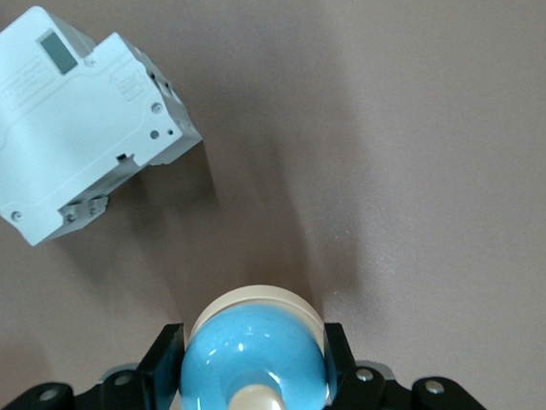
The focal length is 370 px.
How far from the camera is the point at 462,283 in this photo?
0.568 feet

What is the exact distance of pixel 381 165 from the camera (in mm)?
167

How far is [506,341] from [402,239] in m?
0.074

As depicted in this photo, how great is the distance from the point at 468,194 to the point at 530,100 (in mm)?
49

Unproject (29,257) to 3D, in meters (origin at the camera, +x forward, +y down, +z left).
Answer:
(0.175, 0.025, 0.116)

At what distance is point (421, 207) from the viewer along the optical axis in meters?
0.169

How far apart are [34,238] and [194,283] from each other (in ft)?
0.225

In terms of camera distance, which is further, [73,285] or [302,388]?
[73,285]

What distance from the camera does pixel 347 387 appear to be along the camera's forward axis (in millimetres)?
106

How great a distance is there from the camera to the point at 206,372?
13.2 centimetres

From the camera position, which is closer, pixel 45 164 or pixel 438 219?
pixel 45 164

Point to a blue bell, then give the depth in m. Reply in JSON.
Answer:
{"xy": [256, 346], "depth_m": 0.131}

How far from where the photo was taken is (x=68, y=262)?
0.175 meters

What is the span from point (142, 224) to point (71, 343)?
7.0 cm

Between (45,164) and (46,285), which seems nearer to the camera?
(45,164)

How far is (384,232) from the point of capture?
0.171m

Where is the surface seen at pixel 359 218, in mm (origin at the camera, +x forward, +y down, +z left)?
(170, 6, -40)

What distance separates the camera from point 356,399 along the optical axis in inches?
3.91
